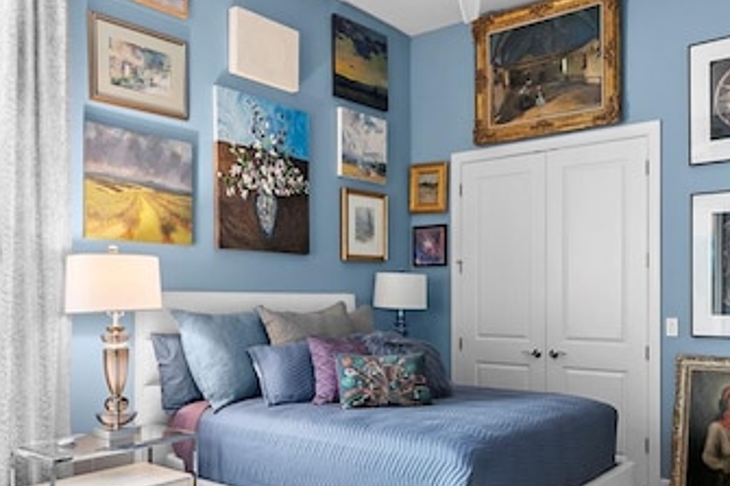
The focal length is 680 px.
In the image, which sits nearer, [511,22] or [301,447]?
[301,447]

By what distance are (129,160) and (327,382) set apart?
152 cm

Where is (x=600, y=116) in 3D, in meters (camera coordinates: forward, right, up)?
(4.30, 1.52, 0.80)

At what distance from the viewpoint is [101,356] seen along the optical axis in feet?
11.2

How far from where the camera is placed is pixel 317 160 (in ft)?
15.4

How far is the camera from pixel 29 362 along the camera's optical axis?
10.0ft

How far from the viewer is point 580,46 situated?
445 centimetres

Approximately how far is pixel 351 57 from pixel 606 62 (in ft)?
5.79

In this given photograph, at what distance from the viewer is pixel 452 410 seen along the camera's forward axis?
289cm

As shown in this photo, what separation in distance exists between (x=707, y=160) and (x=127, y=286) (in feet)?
10.5

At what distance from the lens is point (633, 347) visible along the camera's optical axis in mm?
4048

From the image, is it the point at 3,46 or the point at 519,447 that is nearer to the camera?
the point at 519,447

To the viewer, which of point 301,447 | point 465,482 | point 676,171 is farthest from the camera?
point 676,171

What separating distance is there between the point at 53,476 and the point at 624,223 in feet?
11.1

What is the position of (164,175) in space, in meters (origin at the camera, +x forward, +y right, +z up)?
(3.79, -1.04, 0.34)

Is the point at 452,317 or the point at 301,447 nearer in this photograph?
the point at 301,447

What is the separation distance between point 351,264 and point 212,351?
5.44 ft

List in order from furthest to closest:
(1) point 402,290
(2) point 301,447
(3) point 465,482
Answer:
(1) point 402,290 → (2) point 301,447 → (3) point 465,482

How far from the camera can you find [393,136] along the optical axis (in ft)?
17.3

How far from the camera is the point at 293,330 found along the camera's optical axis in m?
3.73

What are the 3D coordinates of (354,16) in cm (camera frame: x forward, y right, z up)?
(505, -5, 158)

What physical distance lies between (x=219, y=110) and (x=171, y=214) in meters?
0.69

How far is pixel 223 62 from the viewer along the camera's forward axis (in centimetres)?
415
